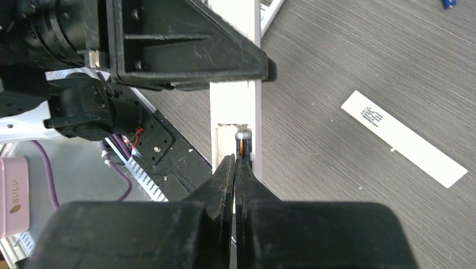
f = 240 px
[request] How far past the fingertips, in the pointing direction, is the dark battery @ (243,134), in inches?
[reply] Around 0.4 inches forward.
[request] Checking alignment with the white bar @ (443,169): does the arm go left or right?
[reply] It's right for the white bar @ (443,169).
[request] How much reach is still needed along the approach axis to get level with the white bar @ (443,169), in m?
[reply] 0.065 metres along the approach axis.
